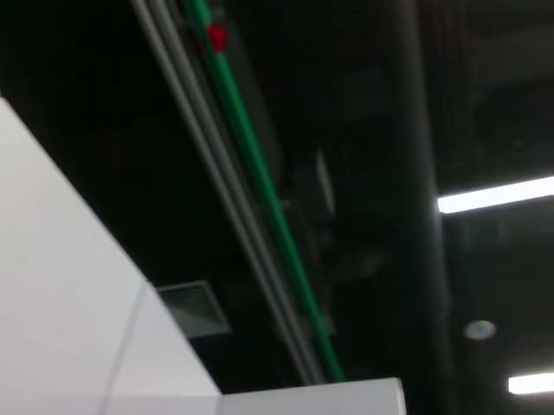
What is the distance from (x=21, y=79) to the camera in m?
2.082

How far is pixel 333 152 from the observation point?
8.242 feet

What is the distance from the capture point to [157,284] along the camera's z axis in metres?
2.901

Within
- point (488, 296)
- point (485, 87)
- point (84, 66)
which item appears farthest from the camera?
point (488, 296)

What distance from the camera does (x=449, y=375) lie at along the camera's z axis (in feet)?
12.964

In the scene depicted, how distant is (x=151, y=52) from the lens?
2.023m

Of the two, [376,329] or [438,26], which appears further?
[376,329]

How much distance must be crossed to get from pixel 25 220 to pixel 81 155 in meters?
1.755

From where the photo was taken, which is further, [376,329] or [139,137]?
[376,329]

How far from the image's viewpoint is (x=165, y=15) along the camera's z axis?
186.4 cm

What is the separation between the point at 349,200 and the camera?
107.15 inches

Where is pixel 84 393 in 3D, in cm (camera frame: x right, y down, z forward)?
(-25.4, 24.9, 72.1)

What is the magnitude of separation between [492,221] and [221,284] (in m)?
1.541

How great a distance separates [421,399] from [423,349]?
78.1cm

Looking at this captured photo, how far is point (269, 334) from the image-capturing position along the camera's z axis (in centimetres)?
323.5

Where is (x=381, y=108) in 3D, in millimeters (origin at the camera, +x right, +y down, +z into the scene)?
(494, -462, 2383)

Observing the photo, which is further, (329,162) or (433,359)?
(433,359)

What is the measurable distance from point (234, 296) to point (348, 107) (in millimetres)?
1254

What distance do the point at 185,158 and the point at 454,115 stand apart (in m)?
1.261

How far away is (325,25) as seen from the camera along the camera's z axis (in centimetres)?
213.7

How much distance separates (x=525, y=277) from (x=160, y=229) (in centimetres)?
229.7

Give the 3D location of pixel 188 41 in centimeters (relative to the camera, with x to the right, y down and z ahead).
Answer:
(-31.6, -64.2, 201.1)

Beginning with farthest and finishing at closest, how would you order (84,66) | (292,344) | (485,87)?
(292,344) > (485,87) > (84,66)
